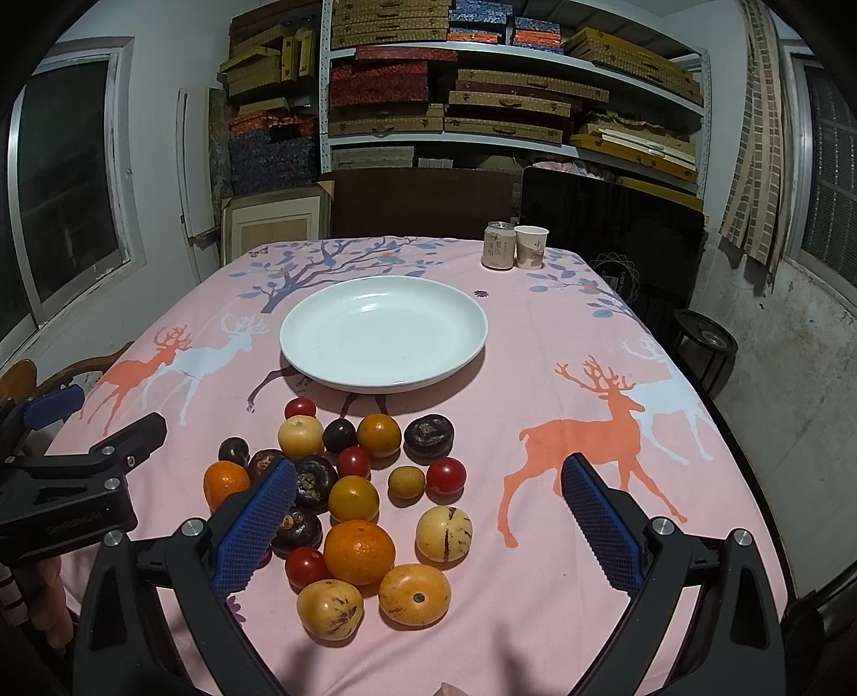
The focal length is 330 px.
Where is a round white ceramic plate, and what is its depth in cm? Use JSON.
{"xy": [383, 335], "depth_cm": 42.4}
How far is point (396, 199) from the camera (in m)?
1.38
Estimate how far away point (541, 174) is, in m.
1.17
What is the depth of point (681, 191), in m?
1.14
